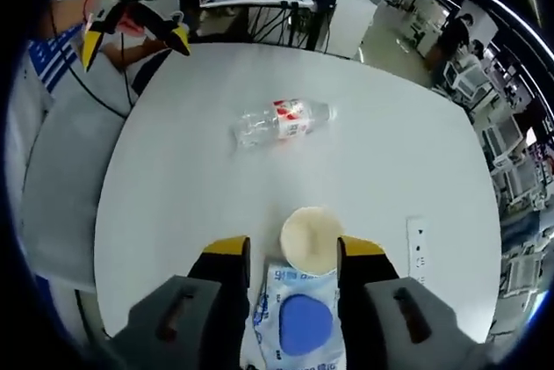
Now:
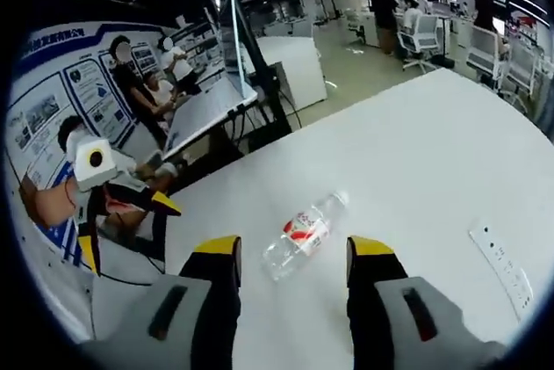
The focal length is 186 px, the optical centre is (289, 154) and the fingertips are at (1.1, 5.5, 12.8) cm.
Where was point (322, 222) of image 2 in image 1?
[307, 117]
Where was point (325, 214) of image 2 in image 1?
[312, 113]
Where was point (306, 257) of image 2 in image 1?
[277, 139]
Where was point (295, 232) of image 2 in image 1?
[282, 108]
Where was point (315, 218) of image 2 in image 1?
[304, 109]
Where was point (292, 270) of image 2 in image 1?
[257, 143]
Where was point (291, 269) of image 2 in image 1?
[256, 141]
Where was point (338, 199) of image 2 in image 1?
[329, 111]
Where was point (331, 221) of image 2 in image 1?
[314, 122]
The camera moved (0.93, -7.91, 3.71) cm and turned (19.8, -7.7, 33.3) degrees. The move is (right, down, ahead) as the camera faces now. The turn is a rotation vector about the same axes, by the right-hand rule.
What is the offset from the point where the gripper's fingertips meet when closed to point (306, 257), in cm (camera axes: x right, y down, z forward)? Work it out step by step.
In image 1: (277, 139)
Lens distortion: too large to triangulate
Depth ≈ 24.3 cm
Right of the camera ≈ 2.5 cm
Down from the camera ≈ 15.1 cm
From the fingertips = (right, down, depth) - fingertips = (2.5, 15.1, 24.3) - (1.1, 5.5, 12.8) = (1.4, 9.6, 11.5) cm
Would the fingertips close on that exact spot? no
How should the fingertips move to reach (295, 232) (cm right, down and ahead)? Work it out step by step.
In image 1: (282, 108)
Lens distortion: too large to triangulate
Depth ≈ 24.0 cm
Right of the camera ≈ 0.7 cm
Down from the camera ≈ 10.7 cm
From the fingertips = (right, down, depth) - fingertips = (0.7, 10.7, 24.0) - (1.1, 5.5, 12.8) = (-0.4, 5.2, 11.2) cm
Would the fingertips close on that exact spot? no
